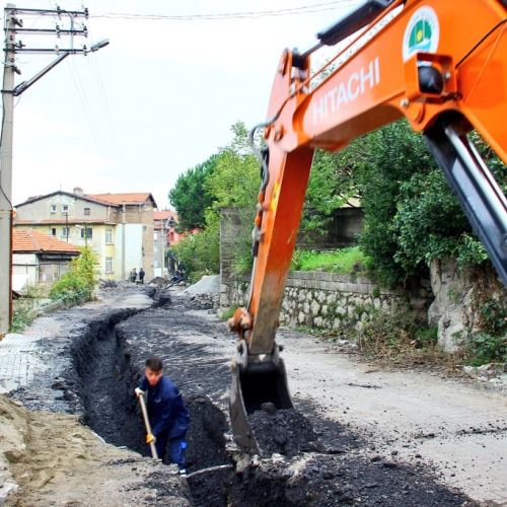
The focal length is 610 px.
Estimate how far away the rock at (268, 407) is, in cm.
510.5
